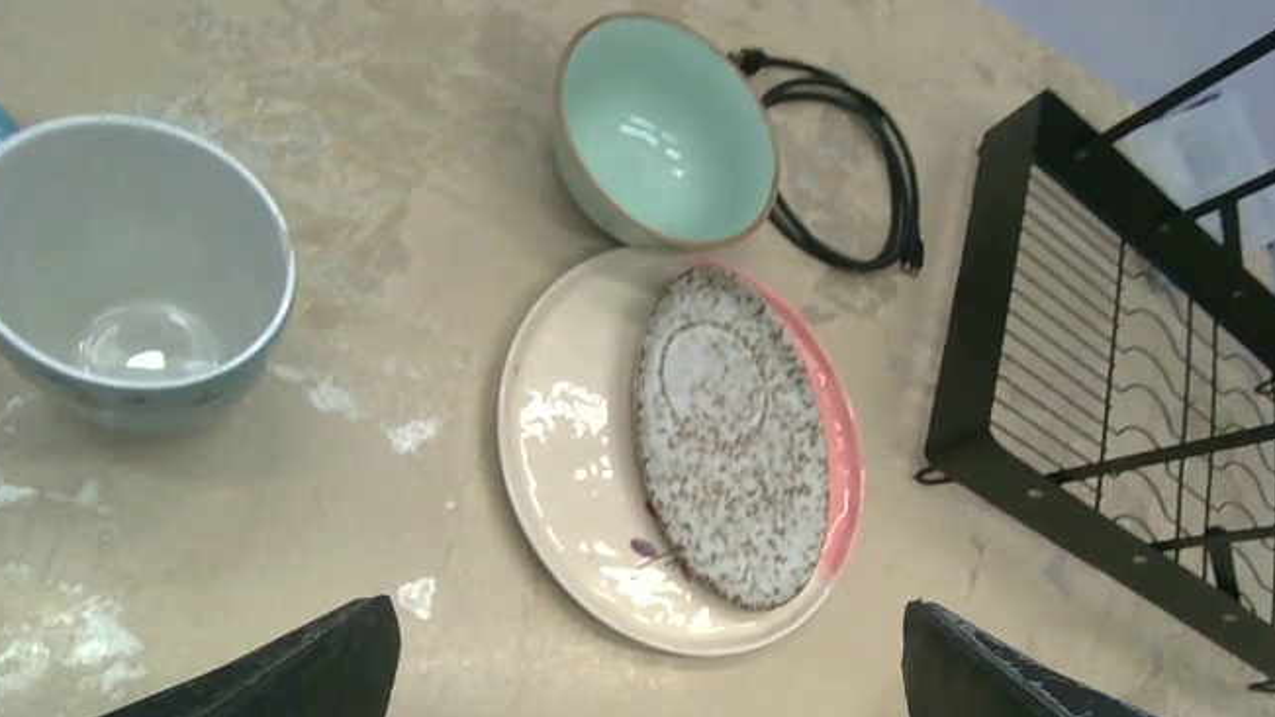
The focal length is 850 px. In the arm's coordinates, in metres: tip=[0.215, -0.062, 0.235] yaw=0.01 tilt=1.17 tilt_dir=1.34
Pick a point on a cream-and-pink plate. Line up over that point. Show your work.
Cream-and-pink plate: at (565, 390)
Spot straight below the gripper: (390, 663)
Gap right in the picture ≈ 0.066 m
Gap up in the picture ≈ 0.127 m
Picture right, in the arm's axes = (cos(yaw), sin(yaw)) = (cos(0.01), sin(0.01)) = (1.000, 0.010)
Picture up, in the arm's axes = (-sin(yaw), cos(yaw)) = (-0.010, 1.000)
Move = gap right × picture right + gap up × picture up = 0.066 × (1.000, 0.010) + 0.127 × (-0.010, 1.000) = (0.065, 0.128) m
New position = tip + move = (0.215, -0.062) + (0.065, 0.128) = (0.280, 0.066) m
Length of the move = √(0.065² + 0.128²) = 0.144 m
Lined up before moving (within 0.02 m)? 0.144 ≥ 0.02, so no
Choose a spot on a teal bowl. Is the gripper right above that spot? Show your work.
Teal bowl: at (662, 128)
Spot straight below the gripper: (390, 663)
Gap right in the picture ≈ 0.102 m
Gap up in the picture ≈ 0.268 m
Picture right, in the arm's axes = (cos(yaw), sin(yaw)) = (cos(0.01), sin(0.01)) = (1.000, 0.010)
Picture up, in the arm's axes = (-sin(yaw), cos(yaw)) = (-0.010, 1.000)
Move = gap right × picture right + gap up × picture up = 0.102 × (1.000, 0.010) + 0.268 × (-0.010, 1.000) = (0.099, 0.269) m
New position = tip + move = (0.215, -0.062) + (0.099, 0.269) = (0.314, 0.207) m
Length of the move = √(0.099² + 0.269²) = 0.287 m
Lined up (within 0.02 m)? 0.287 ≥ 0.02, so no
